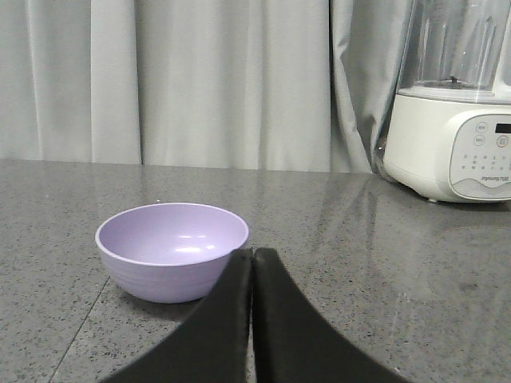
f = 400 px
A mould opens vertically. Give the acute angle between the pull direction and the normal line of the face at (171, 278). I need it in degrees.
75°

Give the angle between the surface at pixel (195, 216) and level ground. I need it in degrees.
66°

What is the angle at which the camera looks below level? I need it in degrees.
18°

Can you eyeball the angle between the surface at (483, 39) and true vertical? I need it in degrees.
6°

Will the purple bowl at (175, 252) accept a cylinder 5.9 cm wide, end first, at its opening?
yep

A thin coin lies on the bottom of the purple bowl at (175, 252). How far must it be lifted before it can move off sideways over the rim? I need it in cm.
4.5 cm

